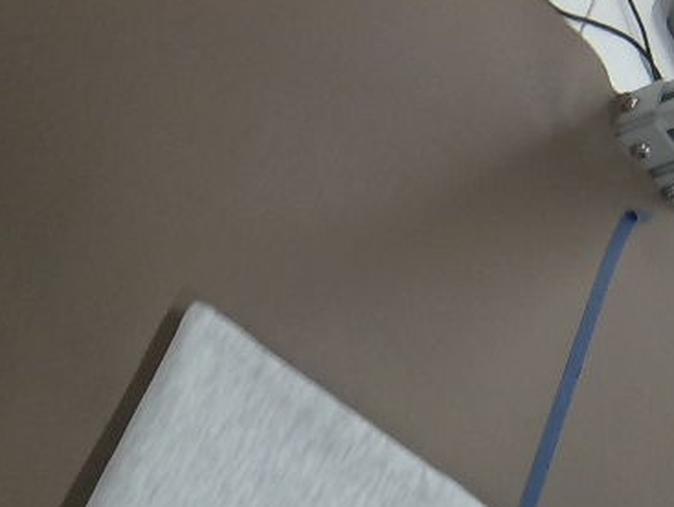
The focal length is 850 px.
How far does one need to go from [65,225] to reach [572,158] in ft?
0.89

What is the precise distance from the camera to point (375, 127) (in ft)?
1.16

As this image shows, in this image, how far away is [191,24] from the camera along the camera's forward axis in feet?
1.01

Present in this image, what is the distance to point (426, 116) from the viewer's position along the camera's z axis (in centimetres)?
37.7

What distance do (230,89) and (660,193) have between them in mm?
273

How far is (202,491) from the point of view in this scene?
0.864 feet

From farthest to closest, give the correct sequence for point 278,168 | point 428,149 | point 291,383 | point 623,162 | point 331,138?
1. point 623,162
2. point 428,149
3. point 331,138
4. point 278,168
5. point 291,383

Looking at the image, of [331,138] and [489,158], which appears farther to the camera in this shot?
[489,158]

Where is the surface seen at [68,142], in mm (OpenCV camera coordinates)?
(-83, -35, 266)

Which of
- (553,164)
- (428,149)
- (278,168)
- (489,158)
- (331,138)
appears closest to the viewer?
(278,168)

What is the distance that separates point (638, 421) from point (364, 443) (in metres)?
0.18

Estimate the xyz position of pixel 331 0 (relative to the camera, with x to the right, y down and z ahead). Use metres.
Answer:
(-0.003, -0.101, 0.356)

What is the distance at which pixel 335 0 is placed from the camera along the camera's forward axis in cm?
35.7

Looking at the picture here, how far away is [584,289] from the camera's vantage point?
421 millimetres

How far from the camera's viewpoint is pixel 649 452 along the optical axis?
0.42 metres

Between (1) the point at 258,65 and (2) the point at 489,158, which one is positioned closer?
(1) the point at 258,65

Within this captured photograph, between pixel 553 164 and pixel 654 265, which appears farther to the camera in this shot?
pixel 654 265

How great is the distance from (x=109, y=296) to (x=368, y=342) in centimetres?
10.6

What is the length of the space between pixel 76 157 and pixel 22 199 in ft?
0.08

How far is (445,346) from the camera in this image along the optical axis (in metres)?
0.35

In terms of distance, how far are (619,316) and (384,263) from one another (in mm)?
158

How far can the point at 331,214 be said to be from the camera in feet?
1.08

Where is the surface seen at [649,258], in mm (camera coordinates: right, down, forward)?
(165, 3, 464)
